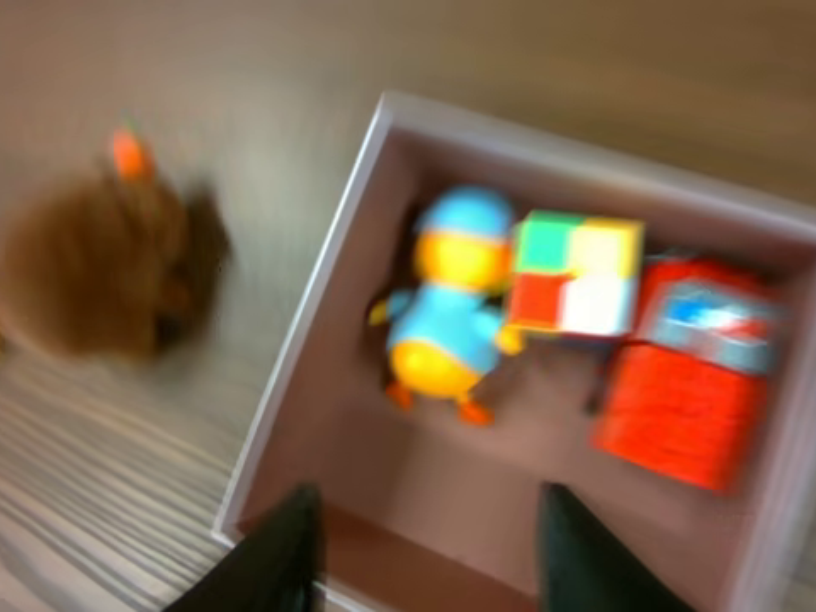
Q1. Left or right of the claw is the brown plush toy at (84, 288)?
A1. Left

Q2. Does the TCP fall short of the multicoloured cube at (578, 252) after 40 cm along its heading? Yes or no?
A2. No

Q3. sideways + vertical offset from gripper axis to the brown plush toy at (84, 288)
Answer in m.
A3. Left by 0.180 m, down by 0.037 m

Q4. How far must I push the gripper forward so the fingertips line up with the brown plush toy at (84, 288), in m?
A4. About 0.184 m

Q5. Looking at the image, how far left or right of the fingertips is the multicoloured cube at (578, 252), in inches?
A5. Right by 2.5 in

